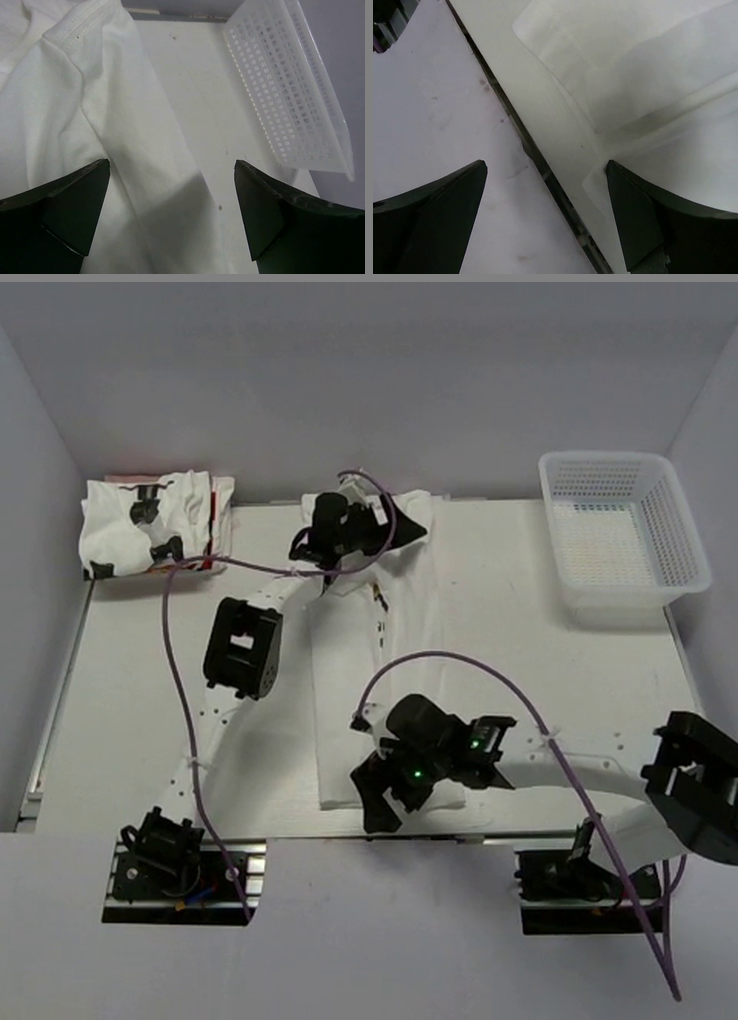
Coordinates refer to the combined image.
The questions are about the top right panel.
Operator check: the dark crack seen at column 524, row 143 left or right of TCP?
left
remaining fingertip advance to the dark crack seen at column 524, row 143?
0.037 m
